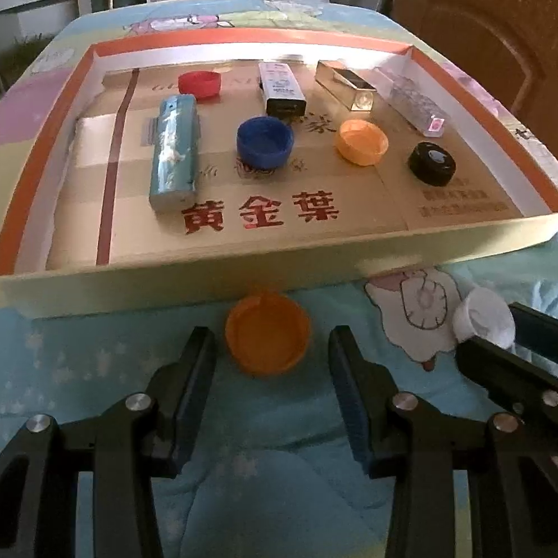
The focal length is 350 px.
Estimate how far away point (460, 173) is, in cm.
20.6
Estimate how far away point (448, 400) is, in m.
0.117
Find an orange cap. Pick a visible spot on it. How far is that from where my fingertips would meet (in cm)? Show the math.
Where the fingertips would meet: at (273, 336), depth ~ 13.1 cm
Orange cap: at (267, 329), depth ~ 12.4 cm
Ahead = object depth - fingertip depth = 12.4 - 13.1 = -0.7 cm
Right of the fingertips ~ -0.2 cm
Down from the fingertips ~ -0.4 cm
Distance = sqrt(ahead**2 + right**2 + down**2) = sqrt((-0.7)**2 + (-0.2)**2 + (-0.4)**2) = 0.8 cm
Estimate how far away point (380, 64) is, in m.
0.288
